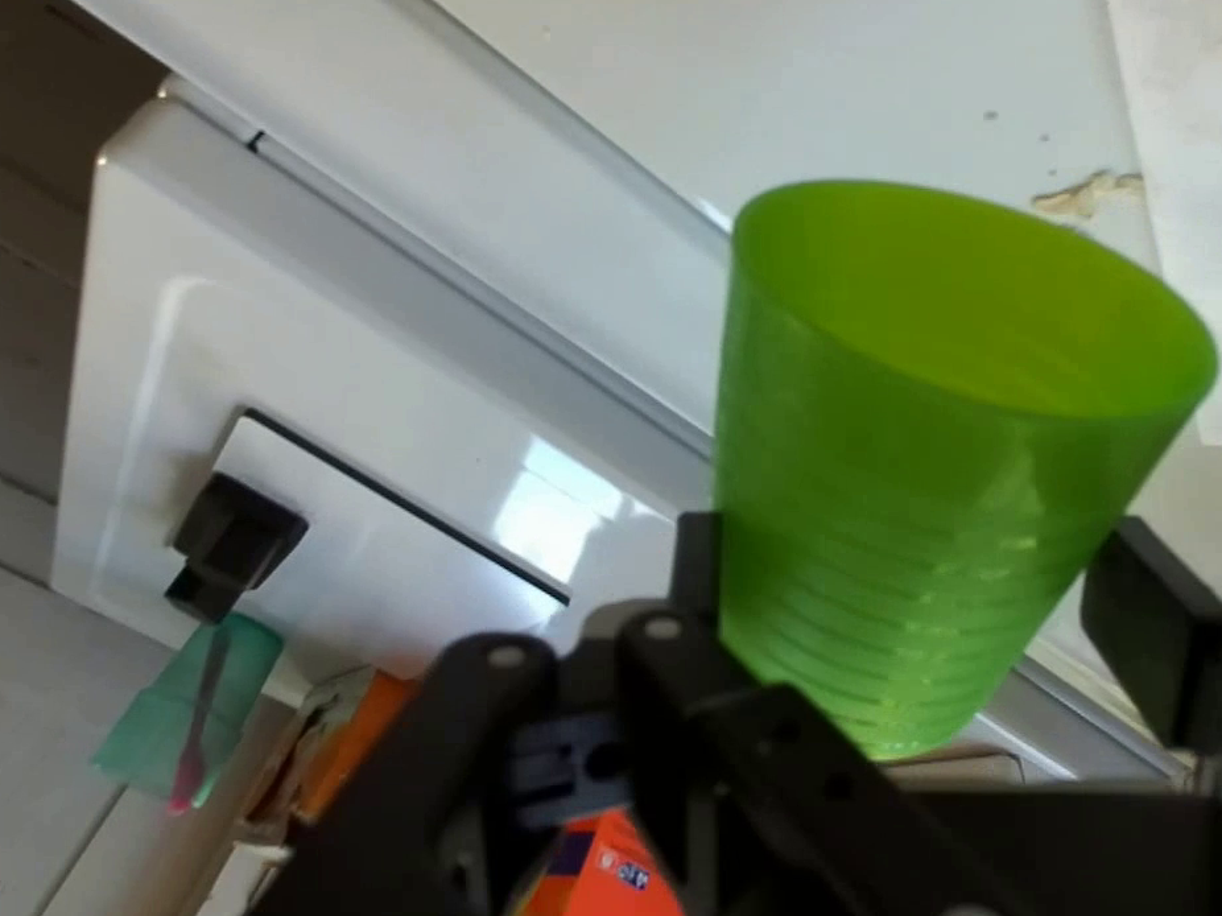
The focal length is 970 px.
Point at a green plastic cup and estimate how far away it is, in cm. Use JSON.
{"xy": [938, 508], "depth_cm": 12.7}
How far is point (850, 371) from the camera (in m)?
0.120
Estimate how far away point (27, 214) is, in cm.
122.0
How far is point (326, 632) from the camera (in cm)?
75.9
